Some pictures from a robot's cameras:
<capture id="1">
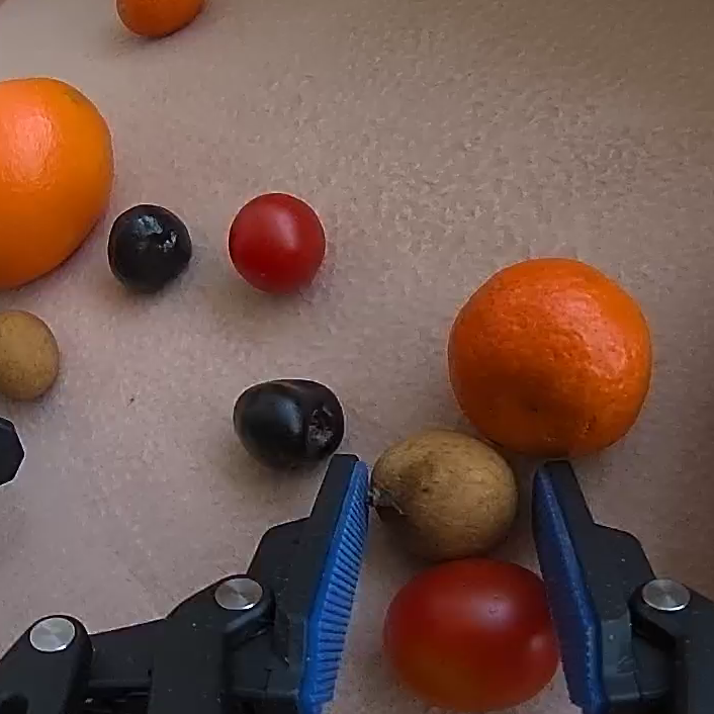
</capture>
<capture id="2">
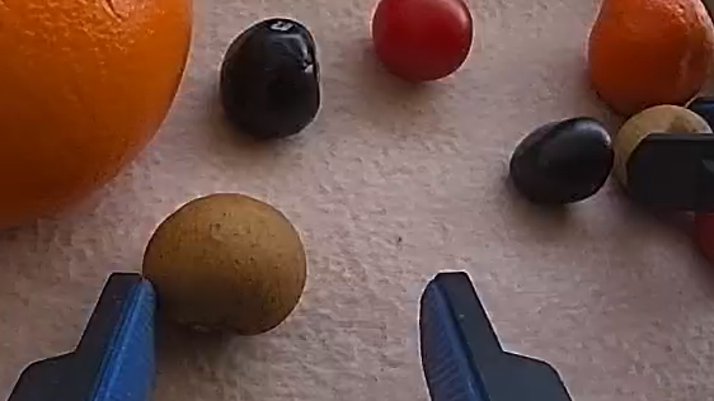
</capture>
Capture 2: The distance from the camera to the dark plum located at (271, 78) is 0.160 meters.
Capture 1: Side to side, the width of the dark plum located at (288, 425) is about 0.024 meters.
